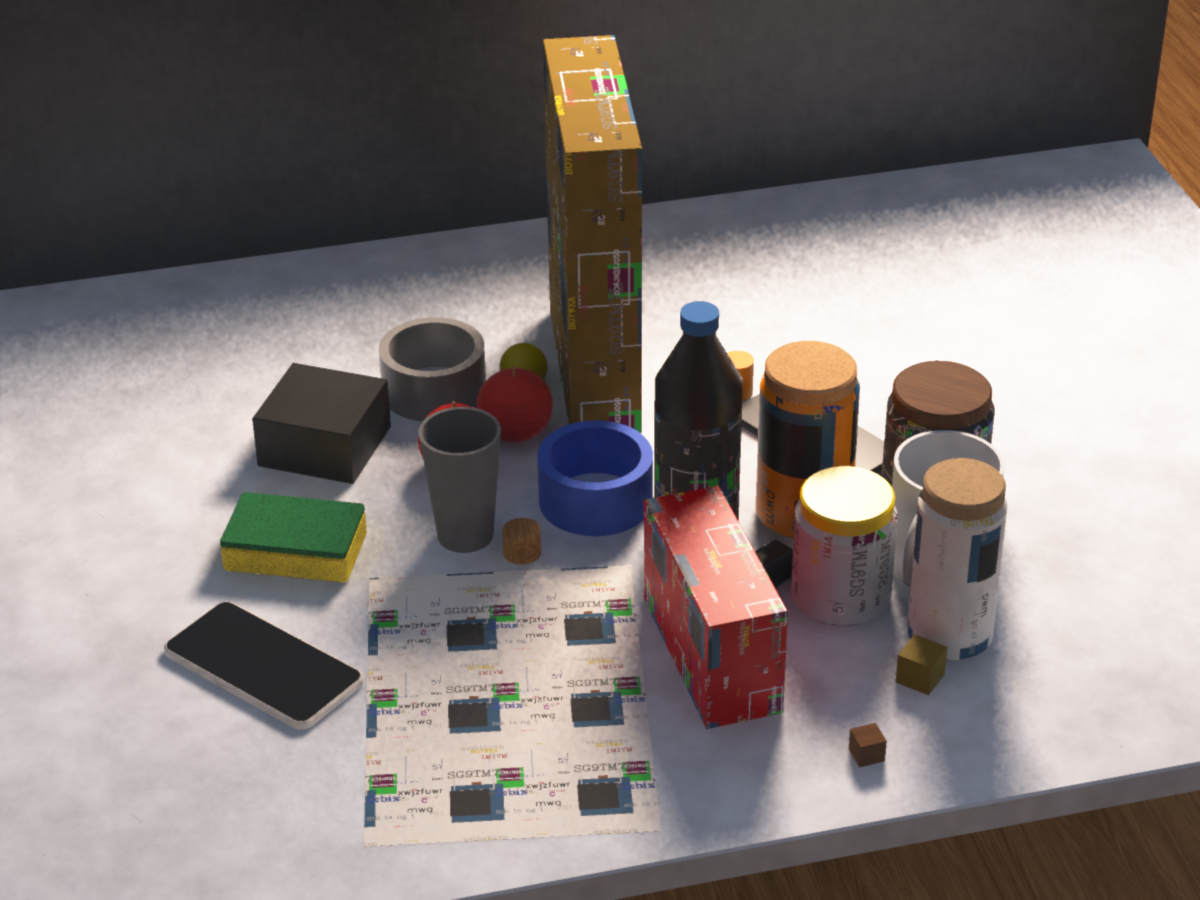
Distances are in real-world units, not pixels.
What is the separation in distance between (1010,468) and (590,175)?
1.446 feet

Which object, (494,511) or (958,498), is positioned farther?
(494,511)

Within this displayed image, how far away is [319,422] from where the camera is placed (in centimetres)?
203.0

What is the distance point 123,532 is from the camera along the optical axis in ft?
6.55

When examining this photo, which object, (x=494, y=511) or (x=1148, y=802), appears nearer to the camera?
(x=494, y=511)

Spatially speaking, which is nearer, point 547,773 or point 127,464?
point 547,773

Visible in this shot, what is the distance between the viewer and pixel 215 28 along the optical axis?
219.1 centimetres

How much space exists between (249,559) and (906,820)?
571mm

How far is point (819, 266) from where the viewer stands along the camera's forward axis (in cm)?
231.4

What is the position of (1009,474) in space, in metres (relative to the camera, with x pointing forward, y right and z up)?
(2.048, 0.346, -0.021)

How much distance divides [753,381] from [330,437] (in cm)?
38.2

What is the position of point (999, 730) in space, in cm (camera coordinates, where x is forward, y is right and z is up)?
(179.7, 29.6, -20.8)

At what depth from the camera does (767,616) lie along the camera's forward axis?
1751mm

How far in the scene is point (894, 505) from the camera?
1.91m

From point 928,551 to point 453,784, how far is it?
391mm

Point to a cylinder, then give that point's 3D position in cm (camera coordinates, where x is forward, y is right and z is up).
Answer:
(521, 541), at (194.4, -6.3, -7.3)

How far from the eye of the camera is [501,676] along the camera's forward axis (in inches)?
72.85

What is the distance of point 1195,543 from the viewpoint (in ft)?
6.47
